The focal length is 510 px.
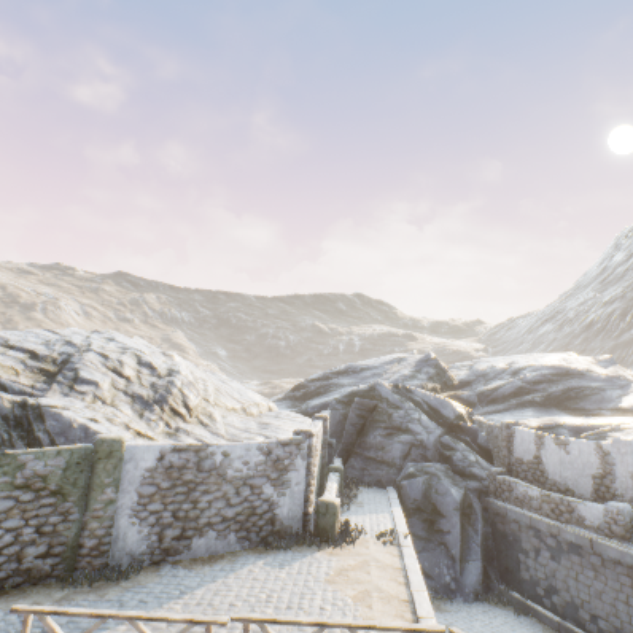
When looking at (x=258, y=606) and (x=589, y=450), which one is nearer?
(x=258, y=606)

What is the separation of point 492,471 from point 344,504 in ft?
22.9

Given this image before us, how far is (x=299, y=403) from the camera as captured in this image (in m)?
36.3

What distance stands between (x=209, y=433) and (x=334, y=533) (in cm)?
735

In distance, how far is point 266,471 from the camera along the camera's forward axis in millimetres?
16542

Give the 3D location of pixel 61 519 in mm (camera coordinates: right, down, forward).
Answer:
(-6041, 4801, 13845)

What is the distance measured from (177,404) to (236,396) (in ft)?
26.2

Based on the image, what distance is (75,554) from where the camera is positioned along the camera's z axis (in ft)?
45.9

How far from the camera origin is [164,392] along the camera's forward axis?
75.3 feet

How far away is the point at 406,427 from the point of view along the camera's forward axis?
82.9 feet

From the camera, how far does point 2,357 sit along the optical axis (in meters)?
21.7

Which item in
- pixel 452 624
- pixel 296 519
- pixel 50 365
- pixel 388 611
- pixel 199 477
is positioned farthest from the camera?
pixel 50 365

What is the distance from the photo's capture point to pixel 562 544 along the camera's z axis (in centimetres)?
1897

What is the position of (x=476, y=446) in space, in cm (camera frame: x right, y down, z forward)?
(815, 641, 2572)

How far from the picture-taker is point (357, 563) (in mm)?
15021

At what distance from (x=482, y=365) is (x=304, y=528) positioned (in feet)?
86.1

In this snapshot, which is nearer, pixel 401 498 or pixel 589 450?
pixel 589 450

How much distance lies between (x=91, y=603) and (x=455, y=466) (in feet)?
52.8

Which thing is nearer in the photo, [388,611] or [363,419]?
[388,611]

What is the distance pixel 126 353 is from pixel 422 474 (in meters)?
14.8

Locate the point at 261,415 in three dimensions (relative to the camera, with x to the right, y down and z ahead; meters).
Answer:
(-2.71, 5.20, 28.72)

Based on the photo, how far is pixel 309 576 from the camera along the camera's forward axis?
556 inches

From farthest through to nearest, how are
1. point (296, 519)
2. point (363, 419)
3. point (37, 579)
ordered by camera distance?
point (363, 419) > point (296, 519) > point (37, 579)
